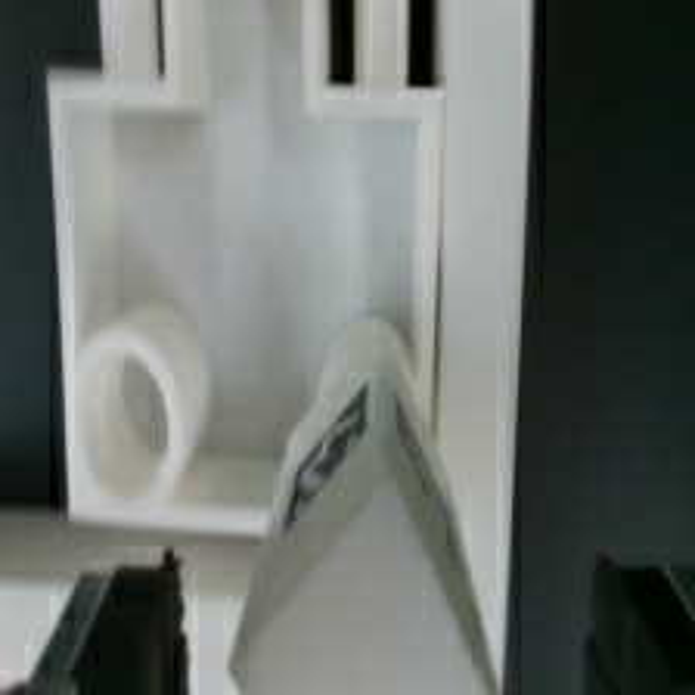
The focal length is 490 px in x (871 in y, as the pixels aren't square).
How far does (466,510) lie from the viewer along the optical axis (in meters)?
0.136

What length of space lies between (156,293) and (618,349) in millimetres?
150

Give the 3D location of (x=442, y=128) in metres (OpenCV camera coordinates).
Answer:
(0.023, -0.031, 0.125)

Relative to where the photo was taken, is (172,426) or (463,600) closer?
(463,600)

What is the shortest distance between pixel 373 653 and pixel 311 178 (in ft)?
0.323

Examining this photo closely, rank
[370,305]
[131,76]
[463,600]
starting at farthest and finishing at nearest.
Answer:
[370,305] → [131,76] → [463,600]

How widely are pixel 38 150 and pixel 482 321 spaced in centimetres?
13.9

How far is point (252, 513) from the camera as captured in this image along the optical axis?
0.463 ft

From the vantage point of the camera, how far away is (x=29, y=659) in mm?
149

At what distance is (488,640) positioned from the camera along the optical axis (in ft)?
0.461

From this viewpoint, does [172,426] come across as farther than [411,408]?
Yes

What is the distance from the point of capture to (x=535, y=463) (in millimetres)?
164

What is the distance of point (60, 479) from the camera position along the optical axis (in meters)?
0.168

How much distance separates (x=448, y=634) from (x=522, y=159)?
0.078 meters

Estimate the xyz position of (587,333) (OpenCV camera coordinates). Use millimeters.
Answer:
(76, -2, 158)

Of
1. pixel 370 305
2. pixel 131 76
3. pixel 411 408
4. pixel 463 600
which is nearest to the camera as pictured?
pixel 463 600

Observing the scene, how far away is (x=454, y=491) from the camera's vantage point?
0.135 metres

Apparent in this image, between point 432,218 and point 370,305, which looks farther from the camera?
point 370,305

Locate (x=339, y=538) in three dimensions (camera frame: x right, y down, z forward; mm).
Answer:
(-2, 16, 72)

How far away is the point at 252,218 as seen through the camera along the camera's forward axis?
0.156m

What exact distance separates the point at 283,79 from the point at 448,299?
0.210 feet

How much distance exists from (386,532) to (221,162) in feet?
0.346

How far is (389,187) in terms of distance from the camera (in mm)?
153
